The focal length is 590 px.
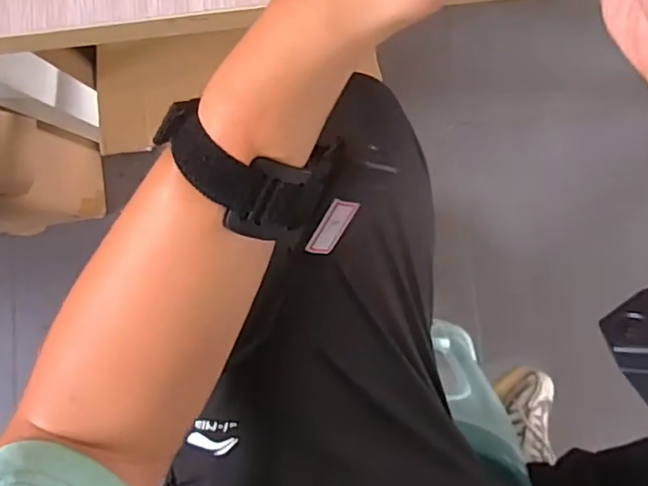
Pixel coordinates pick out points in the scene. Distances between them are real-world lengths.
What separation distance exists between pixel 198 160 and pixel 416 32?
0.798 metres

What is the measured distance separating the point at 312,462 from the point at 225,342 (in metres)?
0.143

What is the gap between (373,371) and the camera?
402 millimetres

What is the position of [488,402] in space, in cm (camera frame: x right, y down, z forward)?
(16.8, 16.2, 67.3)

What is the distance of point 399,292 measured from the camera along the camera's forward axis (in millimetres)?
422

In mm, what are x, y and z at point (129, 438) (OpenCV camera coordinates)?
(-93, 90, 282)

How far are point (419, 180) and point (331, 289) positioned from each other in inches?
4.71

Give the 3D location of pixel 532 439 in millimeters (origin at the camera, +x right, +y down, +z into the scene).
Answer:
(250, 234, 802)

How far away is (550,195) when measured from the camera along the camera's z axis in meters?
0.980

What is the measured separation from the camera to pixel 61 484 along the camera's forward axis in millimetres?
255

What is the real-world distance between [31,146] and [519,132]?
73.2 cm

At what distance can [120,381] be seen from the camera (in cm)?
27.1

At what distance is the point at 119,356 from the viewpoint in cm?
26.7

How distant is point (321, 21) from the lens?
208mm

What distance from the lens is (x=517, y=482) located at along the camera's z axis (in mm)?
584

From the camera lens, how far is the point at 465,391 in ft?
2.263
